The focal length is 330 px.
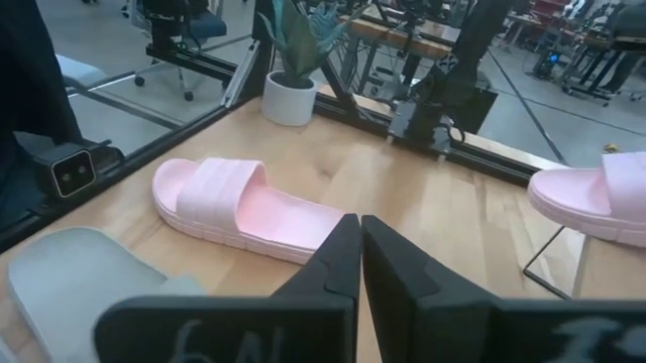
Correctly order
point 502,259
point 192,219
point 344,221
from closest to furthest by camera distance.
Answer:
point 344,221, point 192,219, point 502,259

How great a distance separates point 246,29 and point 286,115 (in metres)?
3.323

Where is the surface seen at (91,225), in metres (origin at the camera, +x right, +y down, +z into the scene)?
(-0.245, 0.048, 0.345)

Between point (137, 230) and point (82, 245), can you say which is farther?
point (137, 230)

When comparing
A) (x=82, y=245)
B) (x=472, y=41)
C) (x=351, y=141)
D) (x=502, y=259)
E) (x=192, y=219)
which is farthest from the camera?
(x=351, y=141)

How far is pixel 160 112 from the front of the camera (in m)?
2.206

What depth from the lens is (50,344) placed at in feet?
0.740

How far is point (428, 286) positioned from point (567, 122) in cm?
472.8

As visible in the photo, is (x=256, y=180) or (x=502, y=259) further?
(x=502, y=259)

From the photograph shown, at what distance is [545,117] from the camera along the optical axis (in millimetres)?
3752

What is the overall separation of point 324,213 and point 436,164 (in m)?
0.325

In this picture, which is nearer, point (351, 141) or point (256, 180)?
point (256, 180)

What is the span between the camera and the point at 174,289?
240 mm

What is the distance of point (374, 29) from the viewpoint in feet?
5.896

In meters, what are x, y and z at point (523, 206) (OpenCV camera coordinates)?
(0.360, 0.045, 0.575)

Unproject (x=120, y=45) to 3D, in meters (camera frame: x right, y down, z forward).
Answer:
(-1.841, -1.243, 2.970)

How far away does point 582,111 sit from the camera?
4.259 meters

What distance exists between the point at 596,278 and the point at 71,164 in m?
0.478

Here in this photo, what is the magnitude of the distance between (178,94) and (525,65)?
192.54 inches

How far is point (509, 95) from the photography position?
13.684 feet

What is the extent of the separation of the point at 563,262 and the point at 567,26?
5393mm

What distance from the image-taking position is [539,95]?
4460 millimetres

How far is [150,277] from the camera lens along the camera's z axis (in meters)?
0.286
